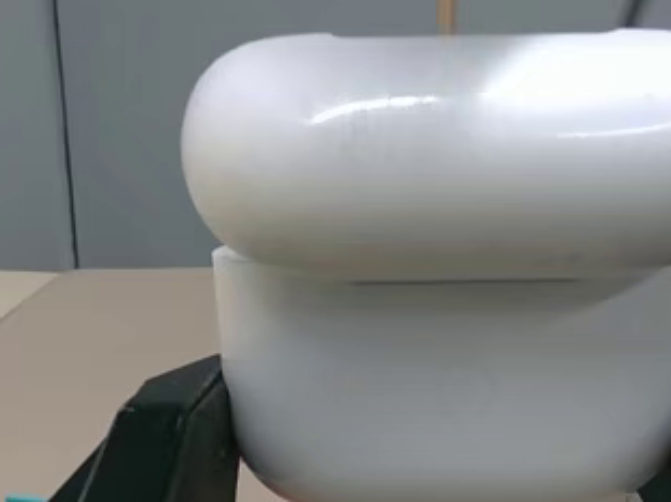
Question: What's the z-distance of pixel column 594, row 434 from the camera, in mm?
Answer: 82 millimeters.

Question: Taking 30 millimeters as the threshold, is pixel column 177, row 429 beyond it from the camera? Reply YES or NO.
Answer: YES.

Question: Distance of pixel column 667, row 154 from the lens, in mm?
Answer: 70 millimeters.

